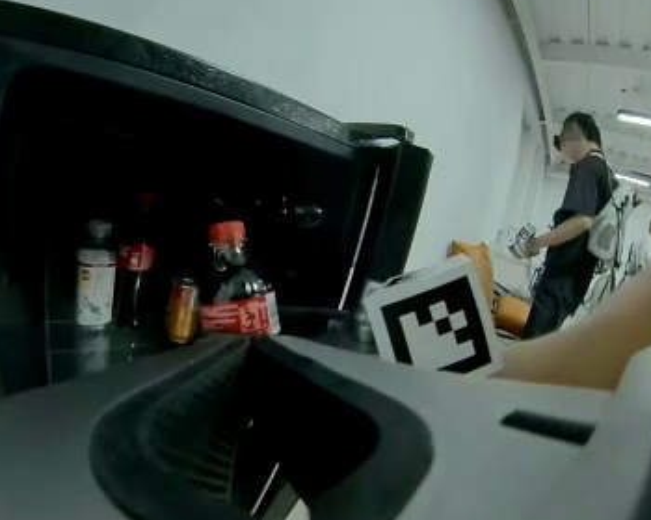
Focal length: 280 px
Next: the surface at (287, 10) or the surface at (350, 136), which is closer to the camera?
The surface at (350, 136)

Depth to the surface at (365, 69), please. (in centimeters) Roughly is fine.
Around 79 cm

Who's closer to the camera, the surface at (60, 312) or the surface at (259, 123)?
The surface at (259, 123)

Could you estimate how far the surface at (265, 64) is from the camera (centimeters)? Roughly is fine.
Around 54 cm

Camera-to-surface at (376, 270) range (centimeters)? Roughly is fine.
Around 32 cm

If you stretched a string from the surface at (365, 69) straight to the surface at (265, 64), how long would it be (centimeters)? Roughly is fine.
Around 40 cm

